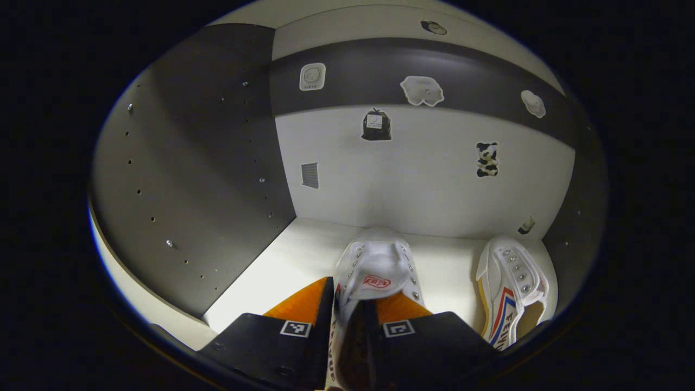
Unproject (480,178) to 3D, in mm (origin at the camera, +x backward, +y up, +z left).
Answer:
(-165, 27, -163)

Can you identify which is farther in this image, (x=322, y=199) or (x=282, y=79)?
(x=322, y=199)

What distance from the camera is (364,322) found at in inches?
2.86

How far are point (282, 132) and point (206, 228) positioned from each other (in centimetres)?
17.8

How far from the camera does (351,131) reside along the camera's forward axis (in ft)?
0.629

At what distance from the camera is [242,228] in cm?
19.9

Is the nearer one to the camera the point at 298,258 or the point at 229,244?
the point at 229,244

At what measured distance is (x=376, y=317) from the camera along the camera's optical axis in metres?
0.075

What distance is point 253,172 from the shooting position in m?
0.207

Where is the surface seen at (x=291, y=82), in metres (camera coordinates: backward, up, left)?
(-0.173, 0.171, 0.072)

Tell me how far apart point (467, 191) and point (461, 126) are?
9.2cm

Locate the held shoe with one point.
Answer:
[374, 271]

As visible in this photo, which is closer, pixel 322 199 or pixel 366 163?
pixel 366 163

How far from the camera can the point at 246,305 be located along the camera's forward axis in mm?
146

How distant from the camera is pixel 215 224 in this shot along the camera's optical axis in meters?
0.156

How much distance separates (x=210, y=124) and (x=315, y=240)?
0.770ft

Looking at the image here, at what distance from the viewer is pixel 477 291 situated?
0.446 feet

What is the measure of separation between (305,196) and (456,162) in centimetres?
22.7
